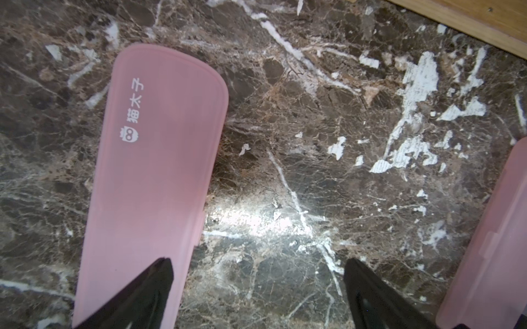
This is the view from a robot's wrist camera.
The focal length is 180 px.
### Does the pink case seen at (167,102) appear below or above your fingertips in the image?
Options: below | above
above

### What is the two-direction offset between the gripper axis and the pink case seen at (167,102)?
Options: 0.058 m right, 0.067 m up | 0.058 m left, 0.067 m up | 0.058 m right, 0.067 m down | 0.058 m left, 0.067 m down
0.058 m left, 0.067 m up

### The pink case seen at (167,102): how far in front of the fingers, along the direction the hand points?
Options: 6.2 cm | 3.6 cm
6.2 cm

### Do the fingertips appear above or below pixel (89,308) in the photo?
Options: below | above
above

